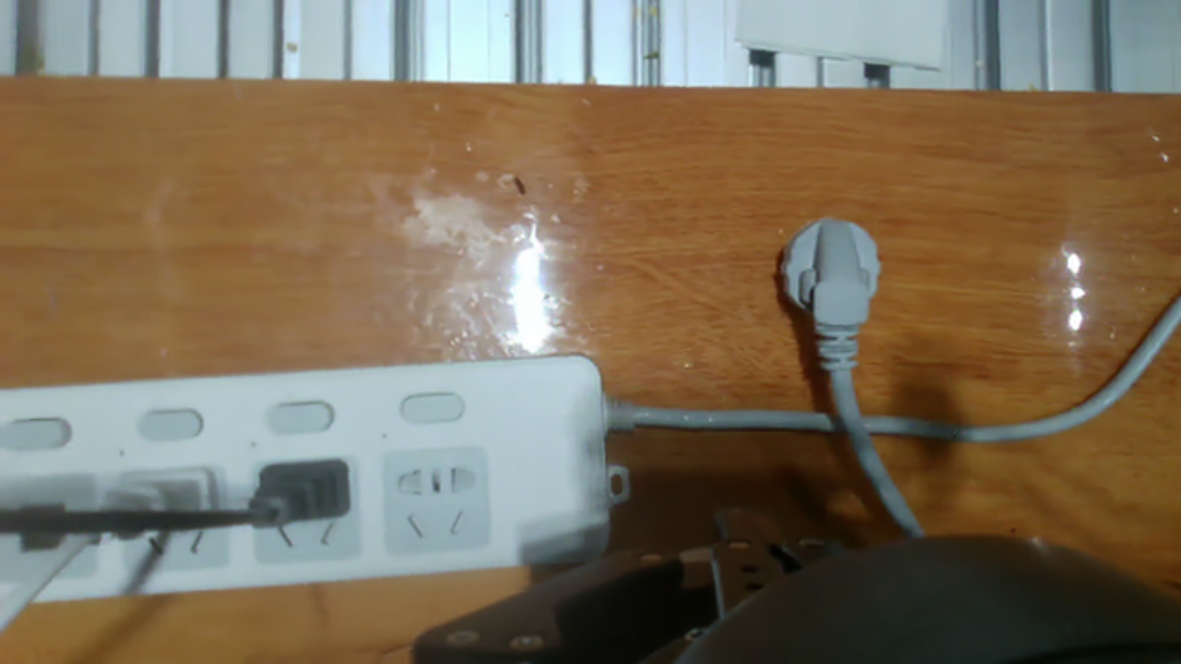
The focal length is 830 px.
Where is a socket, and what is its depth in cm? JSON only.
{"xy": [436, 478], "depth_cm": 27.7}
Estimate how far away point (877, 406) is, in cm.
32.0
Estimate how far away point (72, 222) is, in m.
0.30
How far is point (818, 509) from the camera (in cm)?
31.7
